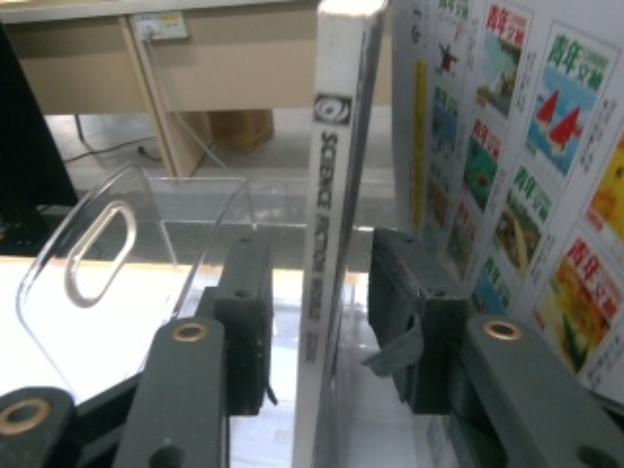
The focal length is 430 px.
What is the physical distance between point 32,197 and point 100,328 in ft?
4.282

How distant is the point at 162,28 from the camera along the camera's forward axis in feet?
4.461

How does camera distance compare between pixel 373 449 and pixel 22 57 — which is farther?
pixel 22 57

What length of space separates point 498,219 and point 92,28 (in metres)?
1.638

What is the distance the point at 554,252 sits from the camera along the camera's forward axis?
0.113m

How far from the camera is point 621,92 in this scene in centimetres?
8.7

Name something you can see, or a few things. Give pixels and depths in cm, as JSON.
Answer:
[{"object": "thin white-spined magazine", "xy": [326, 242], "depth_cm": 6.9}]

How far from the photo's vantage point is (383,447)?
27.1 cm

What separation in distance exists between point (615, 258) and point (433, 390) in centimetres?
4.8

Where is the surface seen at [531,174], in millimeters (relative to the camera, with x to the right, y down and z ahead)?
(61, -16, 121)

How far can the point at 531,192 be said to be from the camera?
122 mm

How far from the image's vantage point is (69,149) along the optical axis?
2.146 m

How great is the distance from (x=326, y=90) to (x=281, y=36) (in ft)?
4.644

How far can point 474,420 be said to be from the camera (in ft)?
0.237

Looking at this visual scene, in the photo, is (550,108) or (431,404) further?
(550,108)

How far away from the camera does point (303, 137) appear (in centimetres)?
203.6

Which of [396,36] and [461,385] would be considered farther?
[396,36]

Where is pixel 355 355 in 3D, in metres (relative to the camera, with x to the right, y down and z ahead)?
(0.033, 0.093, 0.326)
